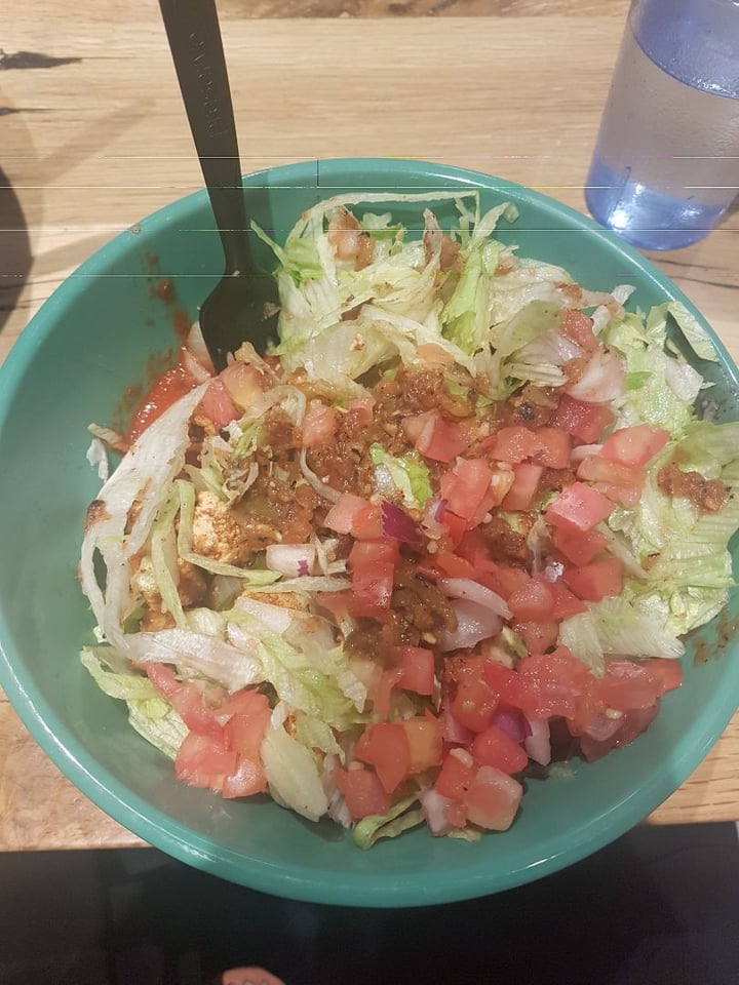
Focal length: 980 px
Am I right that the shredded lettuce at (618, 632) is wider than 0.012 m?
Yes.
How far from the camera would you say the shredded lettuce at (618, 632) is? Measure in m. A rough figure will do. Reply in plain English.
From where the picture was taken, the shredded lettuce at (618, 632) is about 0.28 m away.
Can the hand, opened 0.027 m, get around the red onion piece at (470, 626)?
Yes.
